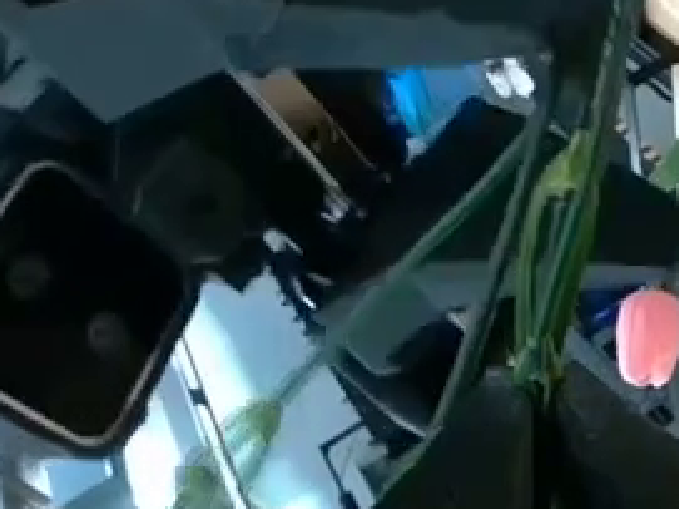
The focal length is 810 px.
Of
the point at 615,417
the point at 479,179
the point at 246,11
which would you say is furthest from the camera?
the point at 479,179

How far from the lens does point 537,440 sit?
84mm

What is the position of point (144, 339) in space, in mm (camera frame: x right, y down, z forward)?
(-38, 17, 171)

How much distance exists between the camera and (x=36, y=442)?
0.158 metres

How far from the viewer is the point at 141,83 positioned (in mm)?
126

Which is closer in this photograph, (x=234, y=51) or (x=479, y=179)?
(x=234, y=51)

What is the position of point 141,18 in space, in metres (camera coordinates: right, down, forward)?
(-0.026, -0.032, 0.116)

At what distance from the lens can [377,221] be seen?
0.564 feet

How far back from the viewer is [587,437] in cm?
8.0

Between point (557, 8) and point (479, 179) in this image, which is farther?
point (479, 179)

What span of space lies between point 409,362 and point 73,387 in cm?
6.6

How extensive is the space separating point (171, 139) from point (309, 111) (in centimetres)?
2.7

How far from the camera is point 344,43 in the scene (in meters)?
0.104

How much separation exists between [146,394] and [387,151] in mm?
71

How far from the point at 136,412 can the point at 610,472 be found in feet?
0.381

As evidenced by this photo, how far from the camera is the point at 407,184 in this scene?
0.560 ft

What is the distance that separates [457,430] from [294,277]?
0.101m

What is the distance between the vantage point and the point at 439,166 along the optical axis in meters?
0.166

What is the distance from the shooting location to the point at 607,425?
8.2 centimetres

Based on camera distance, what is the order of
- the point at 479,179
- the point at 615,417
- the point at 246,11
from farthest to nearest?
1. the point at 479,179
2. the point at 246,11
3. the point at 615,417

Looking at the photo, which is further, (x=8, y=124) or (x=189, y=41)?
(x=8, y=124)

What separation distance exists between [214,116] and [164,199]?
19 mm

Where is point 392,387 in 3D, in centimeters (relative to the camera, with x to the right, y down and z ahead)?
(1.2, 3.0, 18.1)
